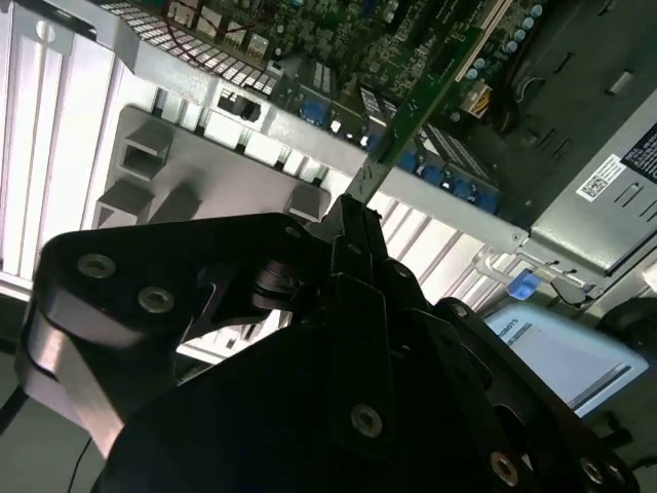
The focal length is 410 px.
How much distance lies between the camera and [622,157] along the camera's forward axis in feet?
0.690

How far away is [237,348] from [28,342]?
0.471 meters

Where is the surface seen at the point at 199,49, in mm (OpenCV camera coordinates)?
(-83, -126, 263)

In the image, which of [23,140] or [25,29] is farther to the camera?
[23,140]

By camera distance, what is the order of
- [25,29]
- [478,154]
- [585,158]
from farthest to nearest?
[478,154], [585,158], [25,29]

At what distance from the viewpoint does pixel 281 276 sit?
111mm

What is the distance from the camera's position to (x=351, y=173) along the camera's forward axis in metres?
0.212

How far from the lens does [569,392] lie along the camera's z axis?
541mm

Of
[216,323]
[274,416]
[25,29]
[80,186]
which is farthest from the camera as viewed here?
[80,186]

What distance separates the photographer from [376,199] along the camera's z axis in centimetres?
41.0

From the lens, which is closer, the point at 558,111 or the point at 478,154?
the point at 558,111

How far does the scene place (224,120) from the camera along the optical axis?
0.366m

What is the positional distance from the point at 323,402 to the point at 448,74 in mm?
135

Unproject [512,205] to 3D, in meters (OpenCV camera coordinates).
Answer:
(0.116, -0.023, 0.254)

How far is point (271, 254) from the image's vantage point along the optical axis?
105 millimetres

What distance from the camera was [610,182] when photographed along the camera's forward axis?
0.218 meters

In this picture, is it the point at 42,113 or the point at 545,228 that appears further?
the point at 42,113

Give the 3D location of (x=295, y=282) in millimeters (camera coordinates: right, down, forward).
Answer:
(-9, 11, 114)

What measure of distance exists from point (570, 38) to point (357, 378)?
300mm

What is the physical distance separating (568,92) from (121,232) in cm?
27.0

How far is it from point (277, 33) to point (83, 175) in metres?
0.240

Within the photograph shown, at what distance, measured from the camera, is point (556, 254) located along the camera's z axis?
0.237m

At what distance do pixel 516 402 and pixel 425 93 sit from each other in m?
0.117
